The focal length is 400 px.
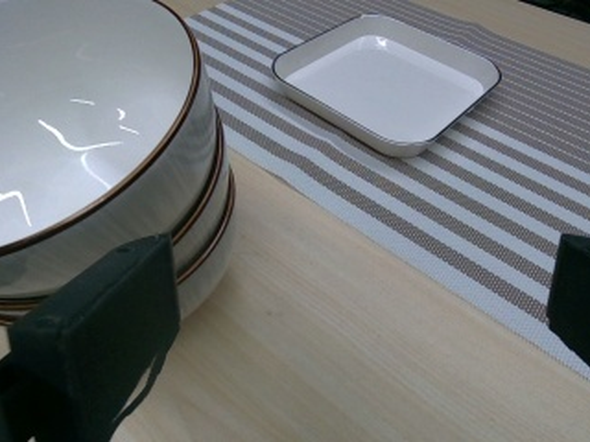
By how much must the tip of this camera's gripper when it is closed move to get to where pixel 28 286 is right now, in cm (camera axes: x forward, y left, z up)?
(0.3, 9.0, -1.1)

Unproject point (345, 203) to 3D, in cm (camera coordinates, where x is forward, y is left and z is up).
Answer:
(25.6, -3.3, 1.1)

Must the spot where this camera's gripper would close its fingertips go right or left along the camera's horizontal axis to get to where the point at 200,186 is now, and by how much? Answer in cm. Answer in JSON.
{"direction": "left", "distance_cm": 5.0}

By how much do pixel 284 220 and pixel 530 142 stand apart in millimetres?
199

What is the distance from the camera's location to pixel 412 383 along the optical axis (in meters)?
0.19

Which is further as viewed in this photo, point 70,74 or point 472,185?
point 472,185

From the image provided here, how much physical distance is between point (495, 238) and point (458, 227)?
2.3 cm

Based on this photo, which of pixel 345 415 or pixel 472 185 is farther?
pixel 472 185

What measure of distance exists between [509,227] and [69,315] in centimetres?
24.8

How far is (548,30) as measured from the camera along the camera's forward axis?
1.325 ft

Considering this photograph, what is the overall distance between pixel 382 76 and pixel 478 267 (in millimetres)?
197

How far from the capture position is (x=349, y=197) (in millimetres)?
259

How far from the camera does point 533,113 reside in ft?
1.03

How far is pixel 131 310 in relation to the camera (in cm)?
7.2

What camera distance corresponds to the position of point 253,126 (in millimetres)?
304

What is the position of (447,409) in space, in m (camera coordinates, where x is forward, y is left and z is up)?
(0.178, -0.070, -0.087)

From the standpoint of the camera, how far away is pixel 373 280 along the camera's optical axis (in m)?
0.22

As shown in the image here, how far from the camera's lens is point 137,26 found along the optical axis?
153 mm

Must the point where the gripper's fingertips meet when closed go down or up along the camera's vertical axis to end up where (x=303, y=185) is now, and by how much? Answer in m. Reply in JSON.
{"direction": "up", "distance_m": 0.030}

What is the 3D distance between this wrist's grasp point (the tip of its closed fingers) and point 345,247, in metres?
0.12

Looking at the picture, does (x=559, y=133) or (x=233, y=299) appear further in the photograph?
(x=559, y=133)

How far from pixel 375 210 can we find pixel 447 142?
3.58 inches

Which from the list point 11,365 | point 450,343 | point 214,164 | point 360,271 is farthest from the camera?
point 360,271

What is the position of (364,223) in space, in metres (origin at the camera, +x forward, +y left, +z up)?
(0.245, -0.043, -0.002)

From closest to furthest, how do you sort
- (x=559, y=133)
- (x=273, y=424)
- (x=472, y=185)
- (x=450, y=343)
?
(x=273, y=424) < (x=450, y=343) < (x=472, y=185) < (x=559, y=133)

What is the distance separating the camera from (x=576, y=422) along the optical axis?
173 mm

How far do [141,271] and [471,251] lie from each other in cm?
20.5
